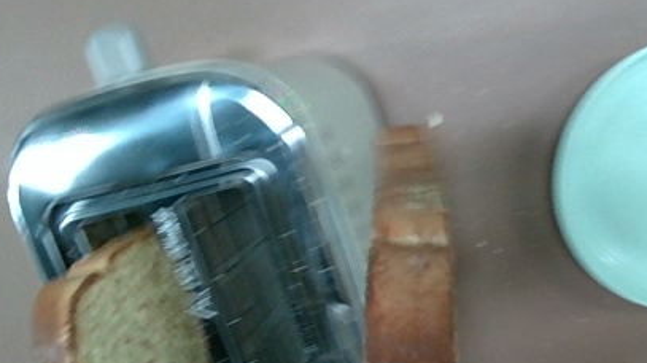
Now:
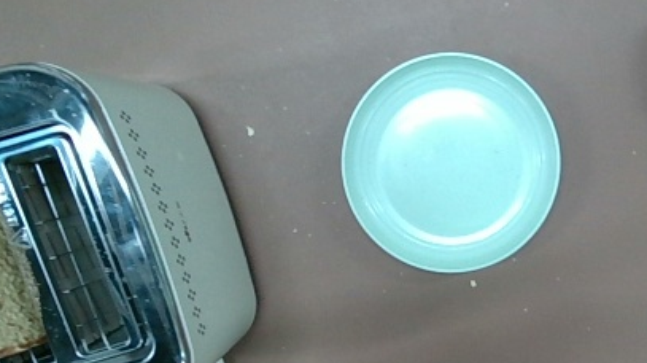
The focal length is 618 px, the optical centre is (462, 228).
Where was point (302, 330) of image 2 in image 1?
[480, 357]
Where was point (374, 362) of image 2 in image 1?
out of view
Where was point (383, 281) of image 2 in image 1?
[584, 308]
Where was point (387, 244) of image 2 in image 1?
[599, 270]
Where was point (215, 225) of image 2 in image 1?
hidden
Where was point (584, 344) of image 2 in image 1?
out of view
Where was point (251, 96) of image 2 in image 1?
[440, 75]
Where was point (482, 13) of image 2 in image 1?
out of view
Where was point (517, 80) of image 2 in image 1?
out of view
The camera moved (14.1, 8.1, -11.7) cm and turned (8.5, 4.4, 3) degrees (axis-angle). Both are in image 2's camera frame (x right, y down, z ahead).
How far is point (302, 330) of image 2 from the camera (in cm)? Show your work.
In image 1: (480, 357)
Lens distortion: small
Without the rotation = (480, 357) rotated by (-8.5, -4.4, -3) degrees = (442, 457)
Disparity in x = 442 - 302 = 140 px
Pixels from centre = 442 - 462 = -20 px
Depth = (focal length * move right - pixels from centre * move ahead) / disparity = (618 * 14.1 - (-20) * (-11.7)) / 140 = (8713.8 - 234) / 140 = 8479.8 / 140 = 60.6 cm
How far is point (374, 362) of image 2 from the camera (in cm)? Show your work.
In image 1: out of view, so can't triangulate
Depth by eye ~ 61.0 cm
